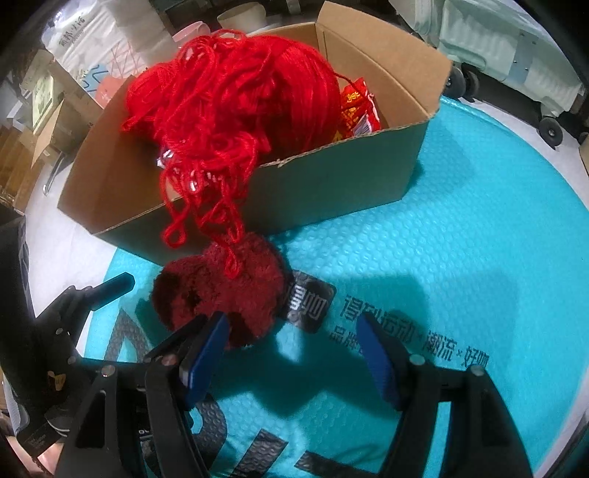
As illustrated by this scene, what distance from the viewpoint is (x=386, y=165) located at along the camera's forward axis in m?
0.12

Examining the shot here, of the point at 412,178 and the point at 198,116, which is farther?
the point at 412,178

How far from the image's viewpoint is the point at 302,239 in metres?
0.18

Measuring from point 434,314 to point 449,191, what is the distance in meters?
0.11

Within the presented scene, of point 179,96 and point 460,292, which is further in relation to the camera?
point 460,292

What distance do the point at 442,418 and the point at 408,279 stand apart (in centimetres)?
12.0

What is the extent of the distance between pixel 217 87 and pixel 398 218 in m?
0.15

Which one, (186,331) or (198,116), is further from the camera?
(186,331)

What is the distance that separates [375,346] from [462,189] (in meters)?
0.17

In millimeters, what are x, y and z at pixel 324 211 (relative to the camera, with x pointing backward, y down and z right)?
(-162, -31, 24)

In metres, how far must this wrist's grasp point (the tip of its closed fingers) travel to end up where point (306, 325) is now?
0.03

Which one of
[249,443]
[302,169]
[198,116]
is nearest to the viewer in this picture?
[198,116]

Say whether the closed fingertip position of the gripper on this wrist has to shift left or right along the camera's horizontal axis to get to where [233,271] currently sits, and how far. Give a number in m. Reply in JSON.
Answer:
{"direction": "left", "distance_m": 0.038}

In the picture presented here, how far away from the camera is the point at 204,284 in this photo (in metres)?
0.14

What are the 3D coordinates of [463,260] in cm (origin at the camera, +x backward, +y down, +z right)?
(-14.3, 0.4, 13.7)

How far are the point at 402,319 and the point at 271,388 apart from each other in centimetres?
10.9

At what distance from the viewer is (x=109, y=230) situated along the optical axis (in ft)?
0.38

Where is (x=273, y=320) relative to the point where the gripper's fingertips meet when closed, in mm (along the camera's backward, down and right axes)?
(-11, 6, -13)

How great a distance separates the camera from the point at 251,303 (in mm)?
139

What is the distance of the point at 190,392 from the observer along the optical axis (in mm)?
63

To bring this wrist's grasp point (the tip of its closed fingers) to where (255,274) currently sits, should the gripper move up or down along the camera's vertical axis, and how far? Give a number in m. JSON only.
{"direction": "up", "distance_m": 0.024}

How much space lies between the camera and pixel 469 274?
5.47 inches

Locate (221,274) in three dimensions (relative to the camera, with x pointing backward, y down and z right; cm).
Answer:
(-14.4, 1.3, -4.7)

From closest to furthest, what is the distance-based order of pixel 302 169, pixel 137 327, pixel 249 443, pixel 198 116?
pixel 198 116
pixel 302 169
pixel 249 443
pixel 137 327

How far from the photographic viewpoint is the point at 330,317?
0.16 m

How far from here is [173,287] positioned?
0.15 meters

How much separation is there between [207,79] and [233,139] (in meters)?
0.03
